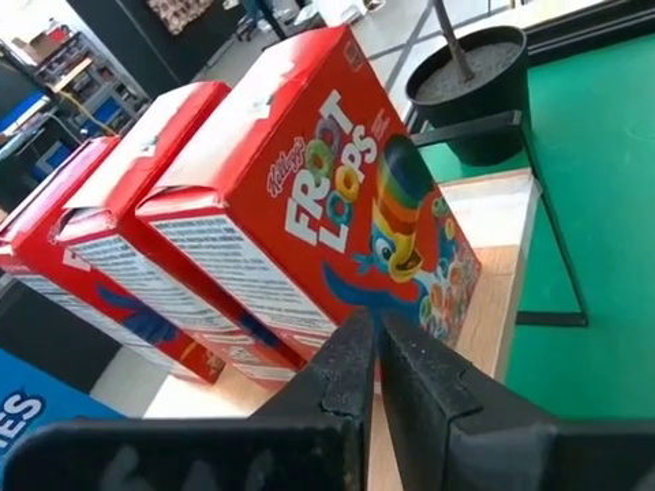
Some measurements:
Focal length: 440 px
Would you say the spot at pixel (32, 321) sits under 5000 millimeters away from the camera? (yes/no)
yes

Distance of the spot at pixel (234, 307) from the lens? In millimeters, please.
155

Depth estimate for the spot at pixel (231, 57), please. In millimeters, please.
5093

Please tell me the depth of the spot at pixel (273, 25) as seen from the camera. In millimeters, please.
4250

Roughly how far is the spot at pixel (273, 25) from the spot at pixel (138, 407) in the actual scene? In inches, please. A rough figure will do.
144

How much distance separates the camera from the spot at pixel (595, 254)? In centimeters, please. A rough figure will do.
33

